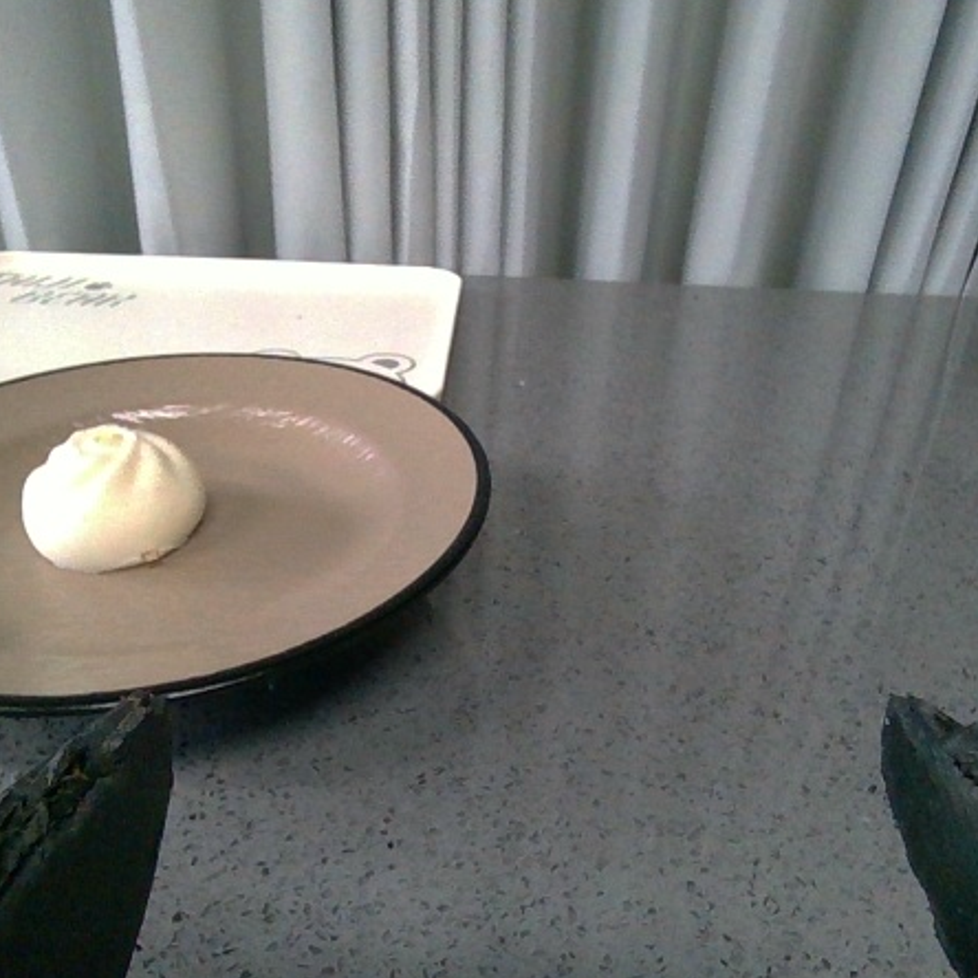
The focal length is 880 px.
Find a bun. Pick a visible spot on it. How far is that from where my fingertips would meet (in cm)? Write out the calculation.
Where the fingertips would meet: at (505, 721), depth ≈ 10.0 cm
Bun: at (117, 496), depth ≈ 27.4 cm
Ahead = object depth - fingertip depth = 27.4 - 10.0 = 17.4 cm
Right of the fingertips ≈ -10.8 cm
Down from the fingertips ≈ -3.1 cm
Distance = √(ahead² + right² + down²) = √(17.4² + (-10.8)² + (-3.1)²) = 20.7 cm
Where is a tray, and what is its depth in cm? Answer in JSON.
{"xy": [238, 313], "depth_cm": 60.4}
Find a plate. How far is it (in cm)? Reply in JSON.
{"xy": [329, 501], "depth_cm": 32.1}
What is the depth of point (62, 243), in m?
0.728
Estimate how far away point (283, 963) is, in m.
0.193
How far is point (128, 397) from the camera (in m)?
0.368
